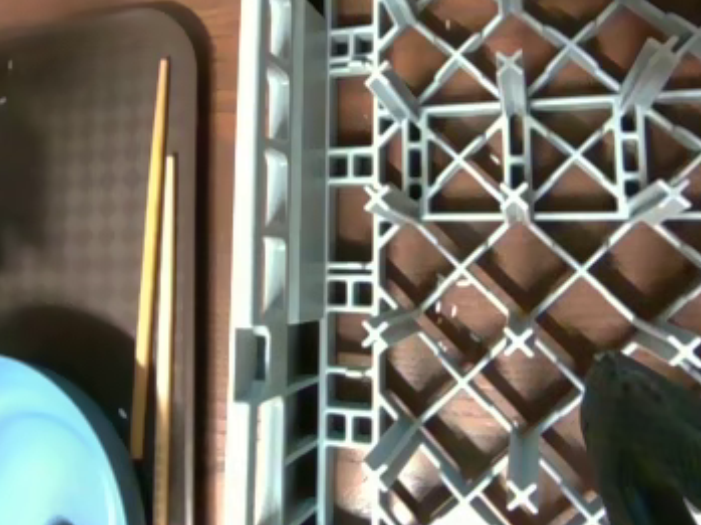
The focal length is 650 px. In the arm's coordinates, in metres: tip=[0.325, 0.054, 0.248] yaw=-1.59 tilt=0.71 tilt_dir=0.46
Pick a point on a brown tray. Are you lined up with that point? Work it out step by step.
Brown tray: pixel (25, 103)
Going straight down, the gripper lands at: (463, 327)
Error right in the picture ~ -0.286 m
Error up in the picture ~ 0.146 m
Picture right, in the arm's axes = (cos(yaw), sin(yaw)) = (cos(-1.59), sin(-1.59)) = (-0.019, -1.000)
Picture up, in the arm's axes = (-sin(yaw), cos(yaw)) = (1.000, -0.019)
Move = error right * picture right + error up * picture up = -0.286 * (-0.019, -1.000) + 0.146 * (1.000, -0.019) = (0.151, 0.283) m
New position = tip + move = (0.325, 0.054) + (0.151, 0.283) = (0.476, 0.337) m
Distance to move = sqrt(0.151**2 + 0.283**2) = 0.321 m
Lined up (within 0.02 m)? 0.321 >= 0.02, so no
